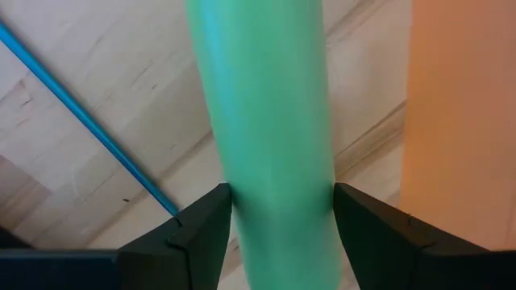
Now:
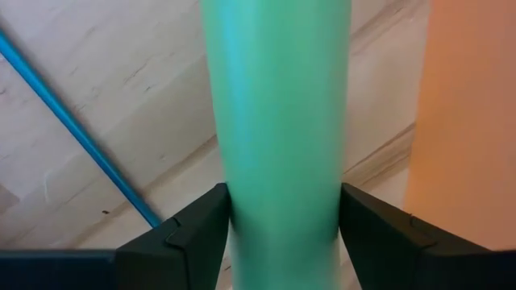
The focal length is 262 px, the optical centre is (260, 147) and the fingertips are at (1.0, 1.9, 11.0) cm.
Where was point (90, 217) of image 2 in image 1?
[112, 205]
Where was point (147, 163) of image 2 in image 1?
[159, 153]
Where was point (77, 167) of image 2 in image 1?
[99, 162]
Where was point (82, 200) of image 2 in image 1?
[105, 191]
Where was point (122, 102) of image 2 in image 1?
[132, 101]
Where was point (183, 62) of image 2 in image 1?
[181, 62]
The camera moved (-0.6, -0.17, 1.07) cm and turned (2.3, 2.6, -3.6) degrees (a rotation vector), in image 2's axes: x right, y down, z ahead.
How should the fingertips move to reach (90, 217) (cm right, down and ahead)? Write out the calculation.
In image 1: (112, 205)
Lens distortion: small
Without the rotation = (112, 205) rotated by (-2.3, -2.6, 3.6) degrees = (91, 208)
Parallax in y = 208 - 217 = -9 px, too small to triangulate
Estimated depth: about 12.3 cm
Right of the camera = (x - centre x) * depth / focal length = (90 - 260) * 12.3 / 262 = -8.0 cm
Down from the camera = (y - centre y) * depth / focal length = (217 - 147) * 12.3 / 262 = 3.3 cm
Offset = (right, down, depth) - fingertips = (-8.0, 3.3, 12.3) - (1.0, 1.9, 11.0) = (-9.0, 1.4, 1.3) cm
Between the fingers? no
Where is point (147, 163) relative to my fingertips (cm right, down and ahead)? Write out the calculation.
In image 1: (159, 153)
Lens distortion: small
Without the rotation = (159, 153) rotated by (-2.3, -2.6, 3.6) degrees = (144, 157)
Parallax in y = 157 - 163 = -6 px, too small to triangulate
Estimated depth: about 11.7 cm
Right of the camera = (x - centre x) * depth / focal length = (147 - 260) * 11.7 / 262 = -5.0 cm
Down from the camera = (y - centre y) * depth / focal length = (163 - 147) * 11.7 / 262 = 0.7 cm
Offset = (right, down, depth) - fingertips = (-5.0, 0.7, 11.7) - (1.0, 1.9, 11.0) = (-6.0, -1.2, 0.7) cm
Between the fingers? no
